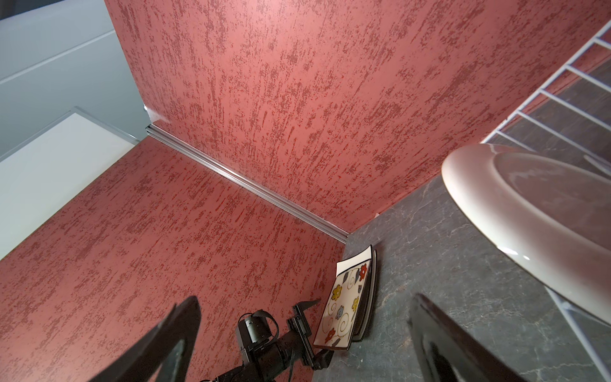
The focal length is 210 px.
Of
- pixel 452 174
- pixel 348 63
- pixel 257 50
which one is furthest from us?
pixel 257 50

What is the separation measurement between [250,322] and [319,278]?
1.334 ft

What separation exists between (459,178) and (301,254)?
74.9 centimetres

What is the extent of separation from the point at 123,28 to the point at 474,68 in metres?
0.839

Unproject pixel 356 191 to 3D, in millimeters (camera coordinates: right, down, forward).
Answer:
(185, 19, 730)

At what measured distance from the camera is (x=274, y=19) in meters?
0.431

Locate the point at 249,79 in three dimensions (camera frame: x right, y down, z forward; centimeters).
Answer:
(-13.7, -25.8, 55.6)

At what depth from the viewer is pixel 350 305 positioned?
1.842ft

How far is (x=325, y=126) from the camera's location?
0.578m

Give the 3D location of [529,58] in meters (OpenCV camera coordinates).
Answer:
(0.367, -0.192, 0.346)

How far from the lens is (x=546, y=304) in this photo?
9.55 inches

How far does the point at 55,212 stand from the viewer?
2.232 ft

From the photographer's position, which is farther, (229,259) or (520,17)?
(229,259)

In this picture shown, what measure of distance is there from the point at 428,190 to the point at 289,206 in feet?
1.798

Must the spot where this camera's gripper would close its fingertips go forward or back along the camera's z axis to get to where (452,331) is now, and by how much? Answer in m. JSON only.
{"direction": "back", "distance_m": 0.027}

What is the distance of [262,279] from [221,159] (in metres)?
0.475

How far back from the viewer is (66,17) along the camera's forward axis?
139.8 centimetres

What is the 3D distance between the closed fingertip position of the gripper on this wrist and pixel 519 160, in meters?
0.247

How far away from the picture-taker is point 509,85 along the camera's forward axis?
14.92 inches

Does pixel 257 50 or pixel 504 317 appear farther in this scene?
pixel 257 50

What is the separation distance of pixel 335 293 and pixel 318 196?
0.322 meters

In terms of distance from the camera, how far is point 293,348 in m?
0.485

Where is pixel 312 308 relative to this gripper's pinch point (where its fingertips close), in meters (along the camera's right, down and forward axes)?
(0.042, 0.372, 0.693)

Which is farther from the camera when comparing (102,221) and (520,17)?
(102,221)

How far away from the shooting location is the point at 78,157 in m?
0.783

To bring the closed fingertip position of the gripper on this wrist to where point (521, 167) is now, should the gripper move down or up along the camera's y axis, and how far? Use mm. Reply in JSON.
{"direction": "up", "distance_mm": 66}

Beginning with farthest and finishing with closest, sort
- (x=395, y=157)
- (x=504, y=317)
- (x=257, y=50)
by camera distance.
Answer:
(x=395, y=157)
(x=257, y=50)
(x=504, y=317)
